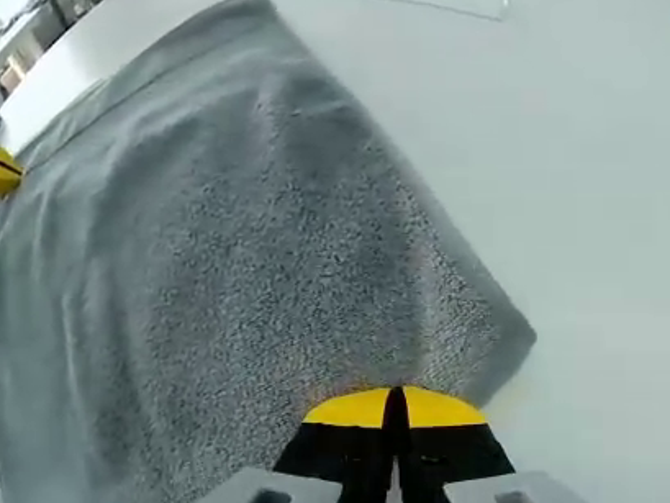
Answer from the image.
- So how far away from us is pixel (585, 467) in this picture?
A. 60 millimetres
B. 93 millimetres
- B
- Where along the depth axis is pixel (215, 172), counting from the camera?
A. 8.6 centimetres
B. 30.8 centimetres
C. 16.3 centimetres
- C
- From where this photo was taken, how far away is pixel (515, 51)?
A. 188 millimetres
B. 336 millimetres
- A
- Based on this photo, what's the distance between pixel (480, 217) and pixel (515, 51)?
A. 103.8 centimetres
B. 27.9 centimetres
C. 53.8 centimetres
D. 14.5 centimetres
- D
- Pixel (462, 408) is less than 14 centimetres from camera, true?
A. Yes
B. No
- A
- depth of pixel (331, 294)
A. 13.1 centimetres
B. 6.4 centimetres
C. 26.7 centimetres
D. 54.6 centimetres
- A
